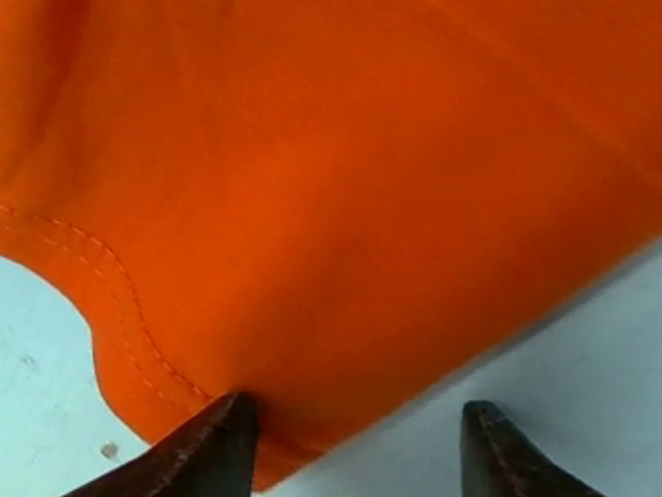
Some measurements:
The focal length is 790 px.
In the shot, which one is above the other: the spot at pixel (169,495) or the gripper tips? the gripper tips
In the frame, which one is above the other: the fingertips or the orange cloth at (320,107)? the orange cloth at (320,107)
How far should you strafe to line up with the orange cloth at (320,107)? 0.5 cm to the left
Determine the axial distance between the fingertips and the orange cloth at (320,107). 2.4 cm
